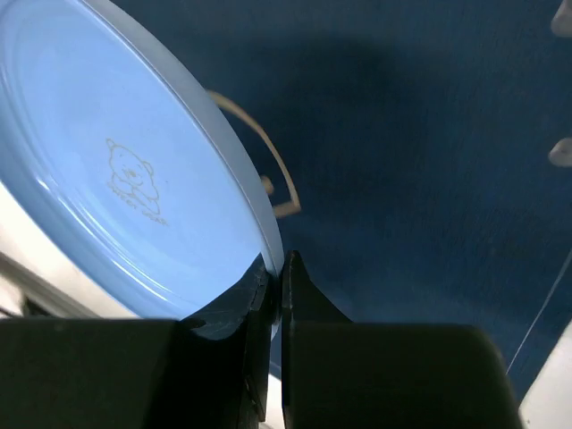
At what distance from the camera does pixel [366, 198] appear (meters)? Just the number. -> 0.250
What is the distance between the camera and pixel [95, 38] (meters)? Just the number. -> 0.118
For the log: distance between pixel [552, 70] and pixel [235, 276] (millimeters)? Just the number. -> 195
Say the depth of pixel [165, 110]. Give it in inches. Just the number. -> 5.0
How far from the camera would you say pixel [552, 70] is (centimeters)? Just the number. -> 18.2
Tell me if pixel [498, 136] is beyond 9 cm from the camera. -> Yes.
